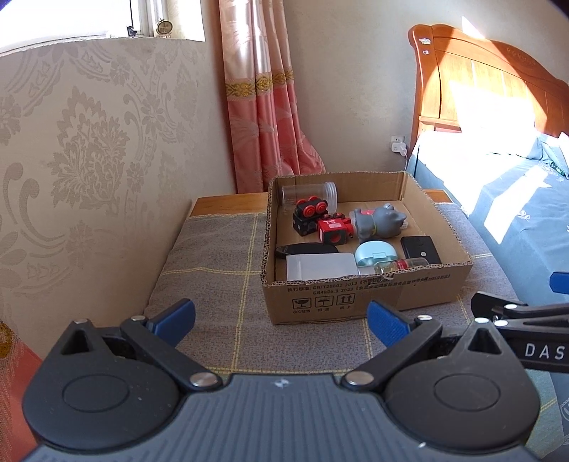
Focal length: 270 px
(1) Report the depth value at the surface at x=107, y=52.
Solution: approx. 8.5 in
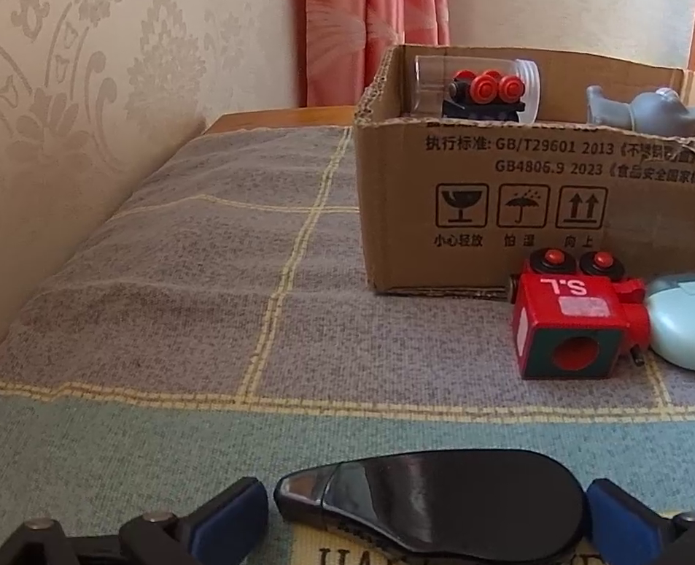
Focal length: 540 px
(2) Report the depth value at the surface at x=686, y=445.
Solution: approx. 6.0 in
